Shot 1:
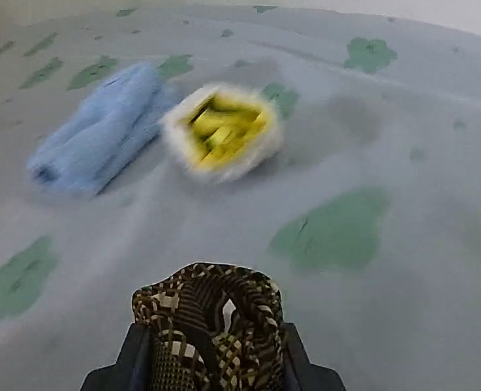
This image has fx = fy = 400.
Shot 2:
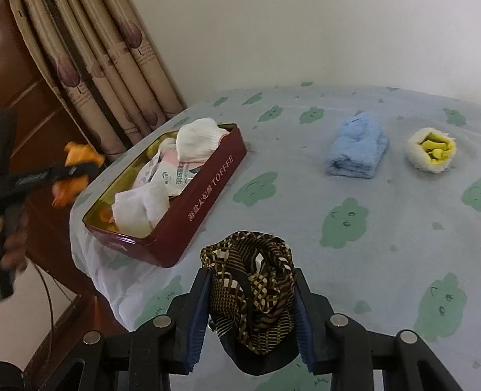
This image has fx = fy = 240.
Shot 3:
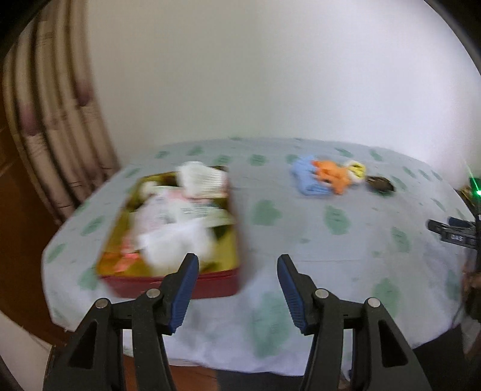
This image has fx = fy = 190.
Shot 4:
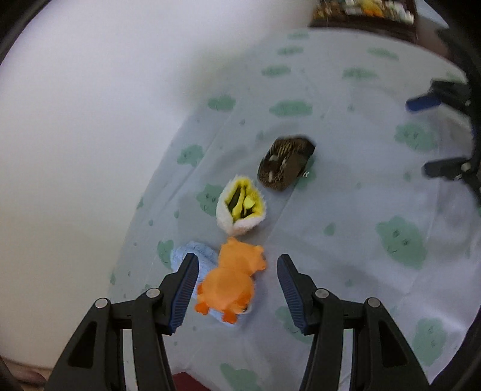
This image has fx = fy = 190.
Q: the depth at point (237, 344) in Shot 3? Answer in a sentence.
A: Relative to the camera, point (237, 344) in Shot 3 sits at a depth of 143 mm.
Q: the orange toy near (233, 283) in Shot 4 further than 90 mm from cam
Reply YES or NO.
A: YES.
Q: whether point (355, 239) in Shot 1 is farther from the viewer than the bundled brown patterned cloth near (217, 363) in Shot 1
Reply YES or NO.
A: YES.
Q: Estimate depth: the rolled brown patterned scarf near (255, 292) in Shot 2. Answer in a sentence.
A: From the lens, the rolled brown patterned scarf near (255, 292) in Shot 2 is about 99 mm away.
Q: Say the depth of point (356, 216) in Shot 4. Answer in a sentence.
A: Seen from the camera, point (356, 216) in Shot 4 lies at a depth of 156 mm.
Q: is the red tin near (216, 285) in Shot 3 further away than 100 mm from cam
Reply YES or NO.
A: YES.
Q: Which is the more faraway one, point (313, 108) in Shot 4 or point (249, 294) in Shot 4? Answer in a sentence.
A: Of point (313, 108) in Shot 4 and point (249, 294) in Shot 4, the more remote from the camera is point (313, 108) in Shot 4.
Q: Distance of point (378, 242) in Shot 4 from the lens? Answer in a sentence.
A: The estimated depth of point (378, 242) in Shot 4 from the camera is 137 mm.
